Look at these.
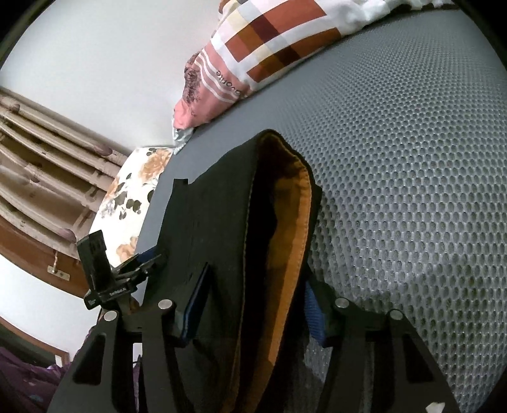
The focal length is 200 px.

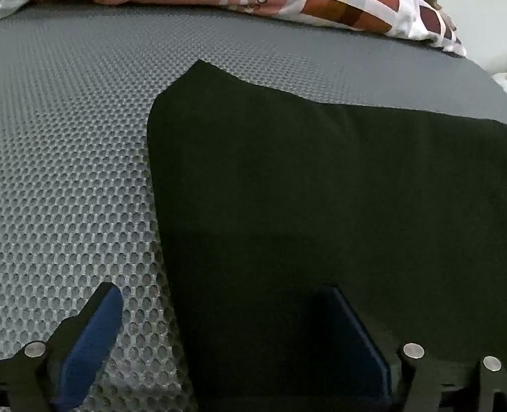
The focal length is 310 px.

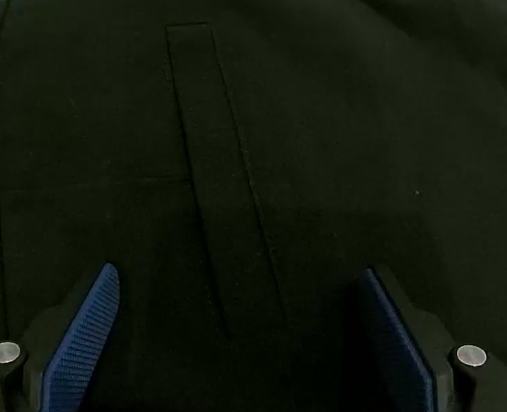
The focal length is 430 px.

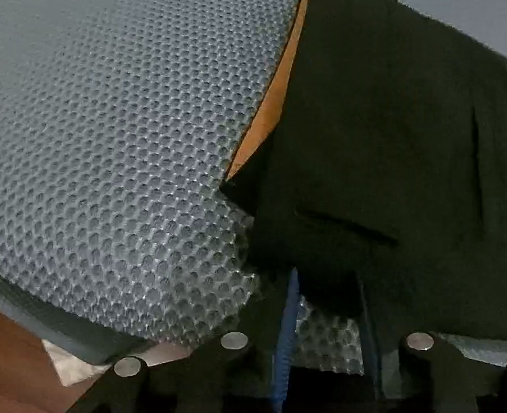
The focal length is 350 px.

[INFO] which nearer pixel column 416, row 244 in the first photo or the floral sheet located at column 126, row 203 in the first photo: pixel column 416, row 244 in the first photo
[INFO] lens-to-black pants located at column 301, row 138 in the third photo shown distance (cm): 14.0
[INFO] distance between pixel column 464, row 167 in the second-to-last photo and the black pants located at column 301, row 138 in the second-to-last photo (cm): 6.4
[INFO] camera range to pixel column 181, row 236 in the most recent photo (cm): 13.4
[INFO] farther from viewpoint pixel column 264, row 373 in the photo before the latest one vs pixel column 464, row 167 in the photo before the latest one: pixel column 464, row 167 in the photo before the latest one
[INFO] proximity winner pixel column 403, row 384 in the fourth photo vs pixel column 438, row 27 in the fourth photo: pixel column 403, row 384 in the fourth photo
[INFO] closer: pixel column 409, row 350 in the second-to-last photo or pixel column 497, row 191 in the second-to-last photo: pixel column 409, row 350 in the second-to-last photo
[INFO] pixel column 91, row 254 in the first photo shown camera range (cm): 20.4
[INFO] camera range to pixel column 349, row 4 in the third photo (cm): 17.0
